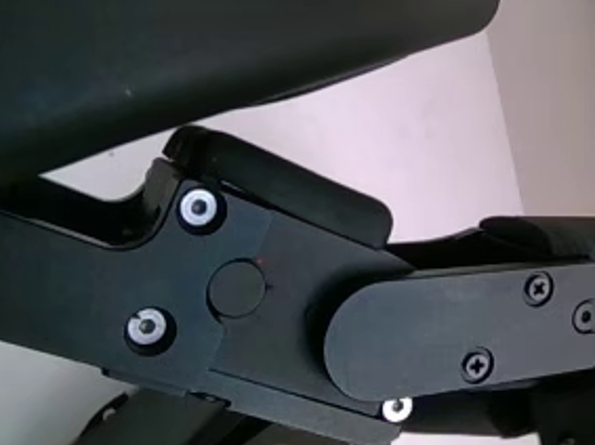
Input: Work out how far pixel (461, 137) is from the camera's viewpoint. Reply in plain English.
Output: The distance between the lens and pixel (461, 137) is 396 mm.
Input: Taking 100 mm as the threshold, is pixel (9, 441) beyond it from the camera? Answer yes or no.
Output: yes
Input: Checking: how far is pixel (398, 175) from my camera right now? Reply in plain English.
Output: The range from the camera to pixel (398, 175) is 331 mm.
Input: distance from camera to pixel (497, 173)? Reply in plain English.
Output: Looking through the camera, pixel (497, 173) is about 441 mm away.
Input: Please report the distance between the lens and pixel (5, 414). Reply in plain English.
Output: The picture puts pixel (5, 414) at a depth of 169 mm.
